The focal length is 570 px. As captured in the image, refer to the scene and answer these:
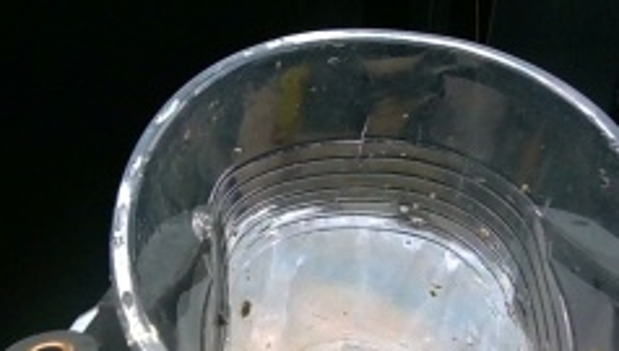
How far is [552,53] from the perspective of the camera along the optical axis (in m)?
1.62

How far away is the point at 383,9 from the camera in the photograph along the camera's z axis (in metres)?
1.58

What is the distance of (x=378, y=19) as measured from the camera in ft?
5.19

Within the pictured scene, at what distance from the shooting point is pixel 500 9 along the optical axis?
1.65 m

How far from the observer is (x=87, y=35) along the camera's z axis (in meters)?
1.11
